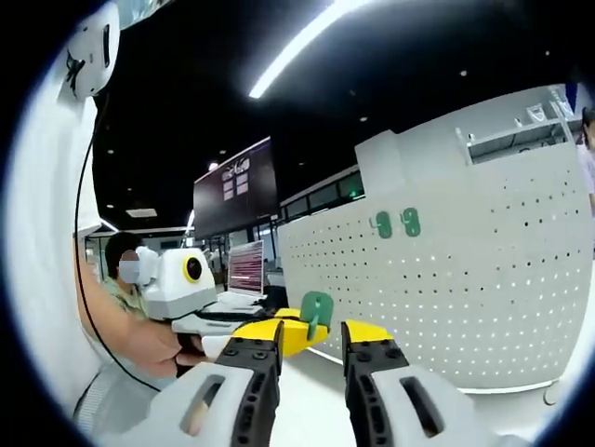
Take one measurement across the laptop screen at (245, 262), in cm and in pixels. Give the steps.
Actual span ~ 22.6 cm
Edges: (245, 244), (245, 291)
Span in pixels = 291 - 244 = 47 px
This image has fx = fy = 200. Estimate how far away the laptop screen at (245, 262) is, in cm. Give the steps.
Depth = focal length * actual span / span in pixels = 200 * 22.6 / 47 = 96.2 cm
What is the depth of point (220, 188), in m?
0.870
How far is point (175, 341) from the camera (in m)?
0.123
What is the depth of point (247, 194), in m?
0.778
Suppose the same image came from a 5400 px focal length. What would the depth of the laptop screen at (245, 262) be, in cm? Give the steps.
Depth = focal length * actual span / span in pixels = 5400 * 22.6 / 47 = 2596.6 cm
